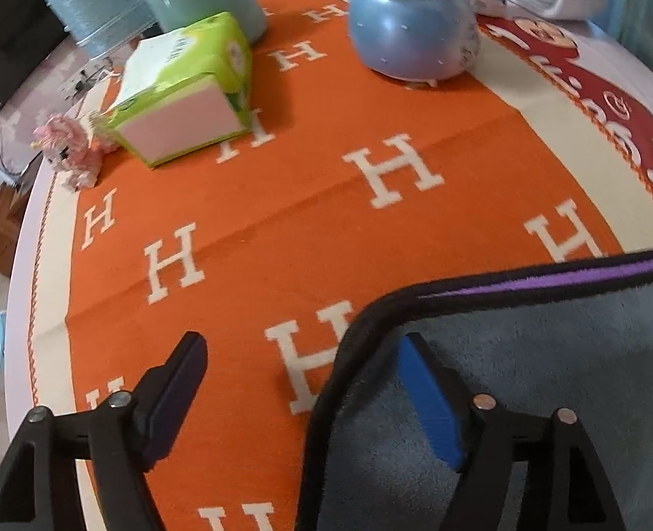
Q: I need to know which of the surface at <268, 135> and the surface at <280, 478> is farther from the camera.
A: The surface at <268, 135>.
Q: Check which of the surface at <275, 113> and the surface at <256, 222> is farther from the camera.
A: The surface at <275, 113>.
Q: Taking the surface at <171, 366> as the closer one, how much farther is the surface at <294, 215> in centimetres? A rough figure will do.
A: Roughly 9 centimetres.
Q: Estimate the distance from the camera to the surface at <530, 168>. Give it in centimetres. A rough figure will do.
A: Roughly 16 centimetres.
